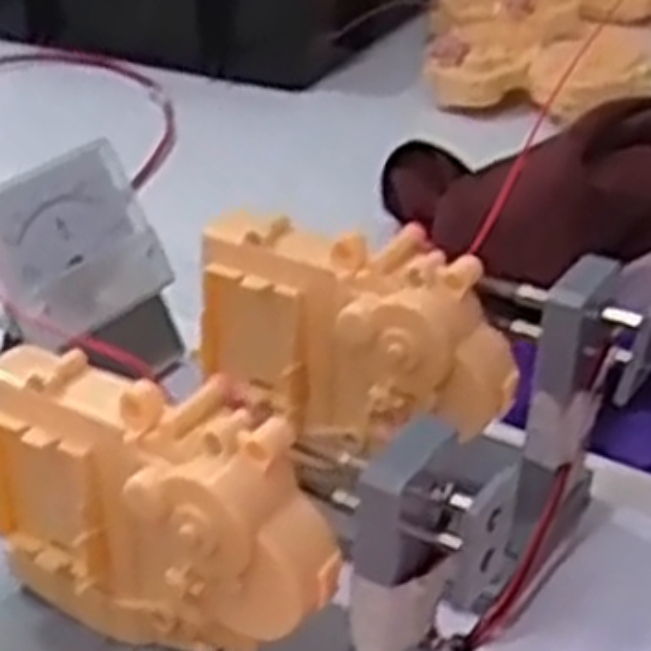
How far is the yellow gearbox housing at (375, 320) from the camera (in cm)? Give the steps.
Edges: (199, 347), (510, 347)
True span ≈ 9.0 cm
Apparent span = 510 - 199 = 311 px
Focal length ≈ 1290 px
Distance from the camera = focal length · true span / apparent span = 1290 · 9.0 / 311 = 37.3 cm
